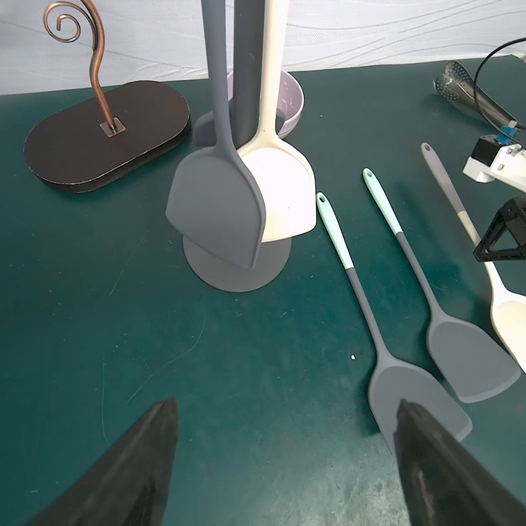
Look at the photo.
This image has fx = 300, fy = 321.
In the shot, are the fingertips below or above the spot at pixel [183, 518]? Above.
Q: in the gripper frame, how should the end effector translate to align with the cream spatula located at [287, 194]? 0.1 cm right / 1.4 cm up.
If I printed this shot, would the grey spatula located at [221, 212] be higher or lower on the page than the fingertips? Higher.
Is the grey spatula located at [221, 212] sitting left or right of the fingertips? Left.
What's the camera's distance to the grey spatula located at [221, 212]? 24.3 cm.
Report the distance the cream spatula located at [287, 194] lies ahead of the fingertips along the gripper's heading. 19.1 cm.
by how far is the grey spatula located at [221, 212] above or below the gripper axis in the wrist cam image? 0.6 cm up.
